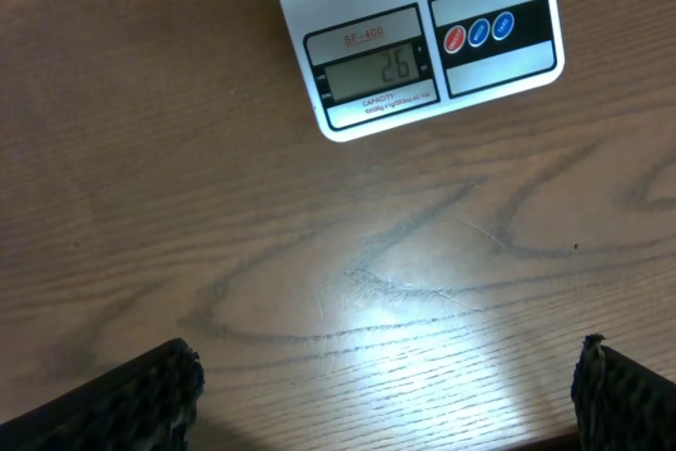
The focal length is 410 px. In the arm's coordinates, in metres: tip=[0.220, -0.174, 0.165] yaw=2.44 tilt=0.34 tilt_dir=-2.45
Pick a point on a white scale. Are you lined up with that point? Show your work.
White scale: pixel (418, 63)
Going straight down, the gripper lands at: (372, 244)
Offset right in the image ~ 0.025 m
Offset up in the image ~ 0.109 m
Image right, in the arm's axes = (cos(yaw), sin(yaw)) = (cos(2.44), sin(2.44)) = (-0.764, 0.645)
Image up, in the arm's axes = (-sin(yaw), cos(yaw)) = (-0.645, -0.764)
Move = offset right * image right + offset up * image up = 0.025 * (-0.764, 0.645) + 0.109 * (-0.645, -0.764) = (-0.089, -0.067) m
Target = tip + move = (0.220, -0.174) + (-0.089, -0.067) = (0.131, -0.241) m
Length of the move = sqrt((-0.089)**2 + (-0.067)**2) = 0.111 m
Lined up (within 0.02 m)? 0.111 >= 0.02, so no
